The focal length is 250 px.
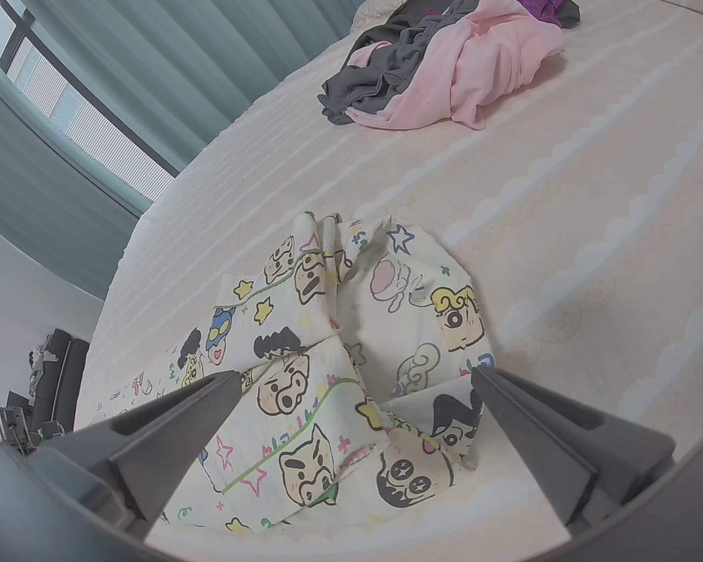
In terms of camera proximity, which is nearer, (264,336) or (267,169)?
(264,336)

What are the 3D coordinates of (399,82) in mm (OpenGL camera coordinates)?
(58, 231, -243)

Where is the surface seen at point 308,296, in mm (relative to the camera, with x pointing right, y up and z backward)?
(-29, -11, -175)

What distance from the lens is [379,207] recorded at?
0.229 m

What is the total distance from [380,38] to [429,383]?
49.1 cm

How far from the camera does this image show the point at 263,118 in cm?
65.8

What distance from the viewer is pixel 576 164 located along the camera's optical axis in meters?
0.141

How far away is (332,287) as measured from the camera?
0.595 feet

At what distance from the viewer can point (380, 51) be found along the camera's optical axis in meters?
0.266

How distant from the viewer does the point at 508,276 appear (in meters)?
0.146

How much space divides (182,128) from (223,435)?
1.661 m

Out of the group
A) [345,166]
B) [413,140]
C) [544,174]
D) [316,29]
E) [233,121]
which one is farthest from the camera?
[233,121]

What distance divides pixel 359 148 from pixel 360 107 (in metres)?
0.069

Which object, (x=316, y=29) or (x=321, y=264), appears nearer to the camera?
(x=321, y=264)

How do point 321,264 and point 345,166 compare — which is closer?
point 321,264

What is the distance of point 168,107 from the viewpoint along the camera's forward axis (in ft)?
3.366

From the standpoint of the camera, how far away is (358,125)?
1.057 ft

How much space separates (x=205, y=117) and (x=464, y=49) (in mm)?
1535

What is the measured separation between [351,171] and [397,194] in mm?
81

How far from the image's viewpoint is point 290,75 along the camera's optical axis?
2.788 feet

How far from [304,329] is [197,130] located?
1619 millimetres

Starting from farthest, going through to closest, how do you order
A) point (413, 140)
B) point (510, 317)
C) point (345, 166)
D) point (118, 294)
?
1. point (118, 294)
2. point (345, 166)
3. point (413, 140)
4. point (510, 317)

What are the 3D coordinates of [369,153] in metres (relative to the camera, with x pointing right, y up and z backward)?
(0.022, 0.149, -0.274)
